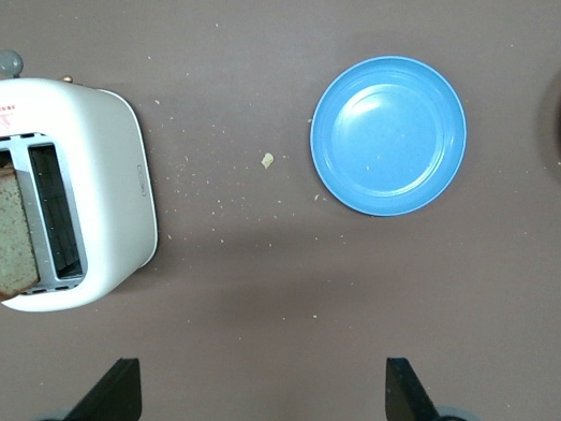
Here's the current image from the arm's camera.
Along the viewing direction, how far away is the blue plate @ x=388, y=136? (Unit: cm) 53.4 centimeters
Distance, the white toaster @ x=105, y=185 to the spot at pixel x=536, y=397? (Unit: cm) 66.3 centimeters
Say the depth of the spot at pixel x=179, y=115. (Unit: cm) 53.5 centimeters
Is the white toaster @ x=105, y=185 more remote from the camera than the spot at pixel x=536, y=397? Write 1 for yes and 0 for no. 0
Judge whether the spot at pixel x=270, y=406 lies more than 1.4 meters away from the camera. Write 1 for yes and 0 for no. 0
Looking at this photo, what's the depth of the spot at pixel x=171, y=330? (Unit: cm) 58.5 centimeters
